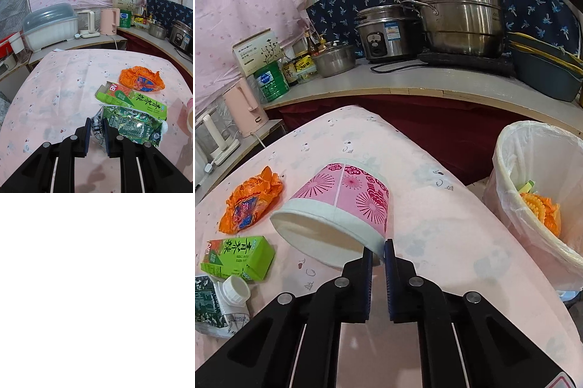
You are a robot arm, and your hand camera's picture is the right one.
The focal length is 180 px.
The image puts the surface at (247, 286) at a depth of 13 centimeters.
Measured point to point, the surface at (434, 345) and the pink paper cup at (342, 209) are 9 centimeters apart.
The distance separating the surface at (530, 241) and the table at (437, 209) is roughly 10 centimeters.
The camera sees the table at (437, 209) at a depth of 17 centimeters.
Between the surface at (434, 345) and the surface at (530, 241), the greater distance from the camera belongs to the surface at (530, 241).
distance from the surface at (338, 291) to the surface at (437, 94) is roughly 35 centimeters
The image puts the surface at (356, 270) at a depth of 9 centimeters.
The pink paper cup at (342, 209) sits 11 centimeters from the camera.
